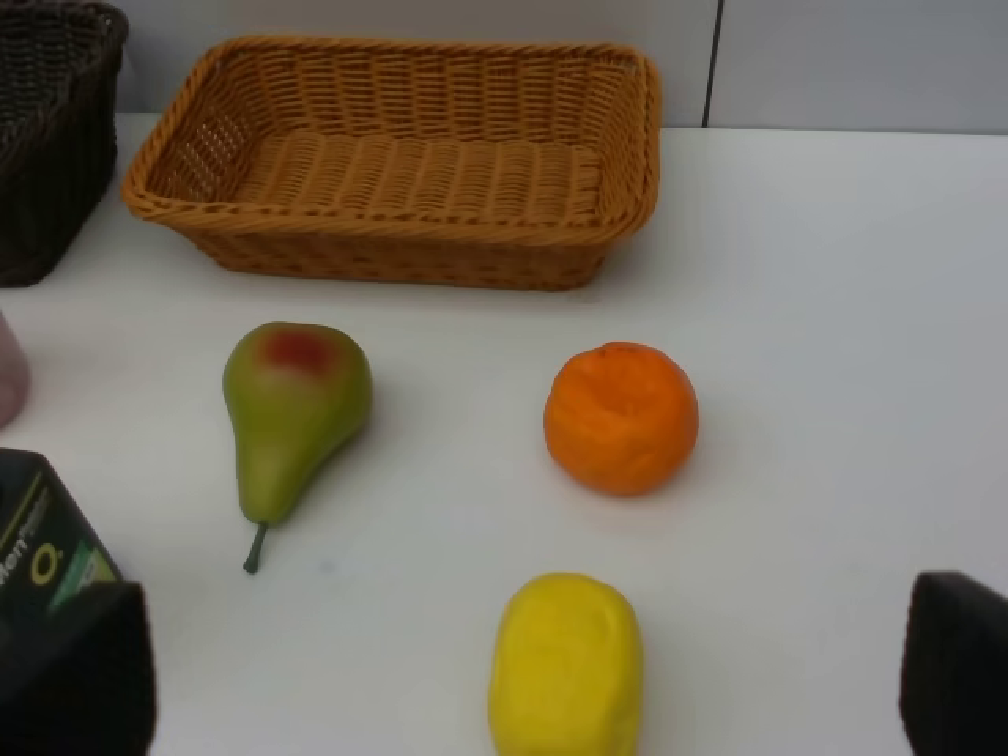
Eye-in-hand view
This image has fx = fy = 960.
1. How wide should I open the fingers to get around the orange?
about 2.8 inches
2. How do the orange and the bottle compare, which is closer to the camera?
the orange
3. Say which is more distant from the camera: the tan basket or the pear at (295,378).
the tan basket
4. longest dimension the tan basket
about 11.5 inches
